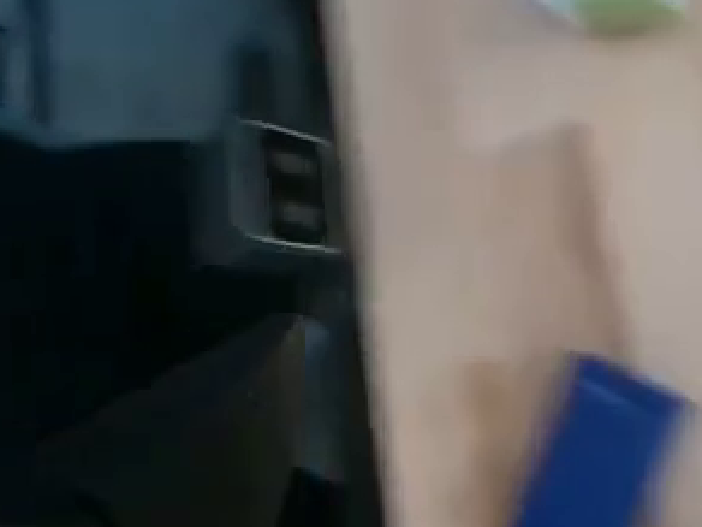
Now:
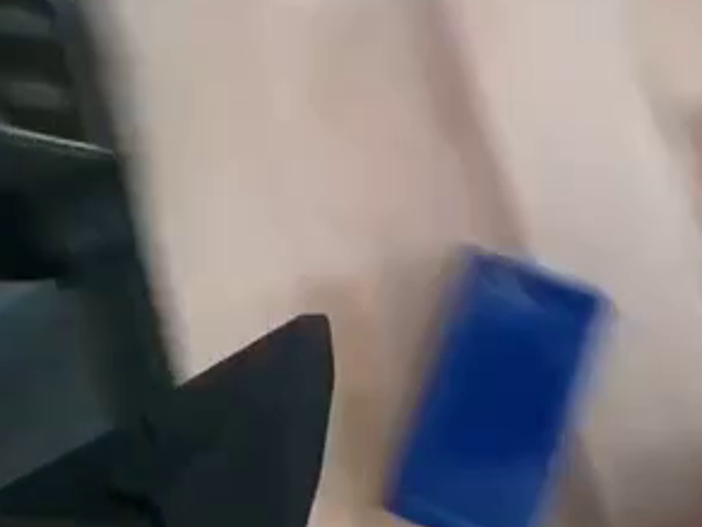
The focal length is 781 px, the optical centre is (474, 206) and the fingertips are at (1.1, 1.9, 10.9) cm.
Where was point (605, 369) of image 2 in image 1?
[680, 461]
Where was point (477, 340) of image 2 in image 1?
[580, 426]
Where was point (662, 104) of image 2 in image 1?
out of view
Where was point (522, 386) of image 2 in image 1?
[612, 465]
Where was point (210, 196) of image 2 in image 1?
[407, 289]
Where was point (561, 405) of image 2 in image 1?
[643, 484]
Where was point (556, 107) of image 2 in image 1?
[663, 239]
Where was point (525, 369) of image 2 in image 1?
[615, 452]
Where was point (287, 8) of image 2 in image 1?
[471, 153]
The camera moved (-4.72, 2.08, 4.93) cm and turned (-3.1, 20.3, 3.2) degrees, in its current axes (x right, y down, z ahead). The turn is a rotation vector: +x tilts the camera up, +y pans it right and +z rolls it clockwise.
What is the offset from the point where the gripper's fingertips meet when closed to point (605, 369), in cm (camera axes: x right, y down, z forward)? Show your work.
Match in image 1: (680, 461)
Lens distortion: small
Without the rotation = (680, 461) rotated by (3.1, -20.3, -3.2) degrees = (410, 404)
Shift in x = 410 - 605 = -195 px
Pixels from centre = 410 - 474 = -64 px
Depth = (focal length * move right - pixels from centre * move ahead) / shift = (781 * (-4.72) - (-64) * 4.93) / (-195) = (-3686.32 - (-315.52)) / (-195) = -3370.8 / (-195) = 17.3 cm
Right of the camera = (x - centre x) * depth / focal length = (605 - 474) * 17.3 / 781 = 2.9 cm
Down from the camera = (y - centre y) * depth / focal length = (369 - 206) * 17.3 / 781 = 3.6 cm
Offset = (right, down, depth) - fingertips = (2.9, 3.6, 17.3) - (1.1, 1.9, 10.9) = (1.8, 1.7, 6.4) cm
Would the fingertips close on that exact spot? no
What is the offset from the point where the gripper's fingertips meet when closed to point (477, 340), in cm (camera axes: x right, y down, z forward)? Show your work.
Match in image 1: (580, 426)
Lens distortion: small
Without the rotation = (580, 426) rotated by (3.1, -20.3, -3.2) degrees = (311, 385)
Shift in x = 311 - 477 = -166 px
Pixels from centre = 311 - 474 = -163 px
Depth = (focal length * move right - pixels from centre * move ahead) / shift = (781 * (-4.72) - (-163) * 4.93) / (-166) = (-3686.32 - (-803.59)) / (-166) = -2882.73 / (-166) = 17.4 cm
Right of the camera = (x - centre x) * depth / focal length = (477 - 474) * 17.4 / 781 = 0.1 cm
Down from the camera = (y - centre y) * depth / focal length = (340 - 206) * 17.4 / 781 = 3.0 cm
Offset = (right, down, depth) - fingertips = (0.1, 3.0, 17.4) - (1.1, 1.9, 10.9) = (-1.0, 1.1, 6.5) cm
Would the fingertips close on that exact spot? no
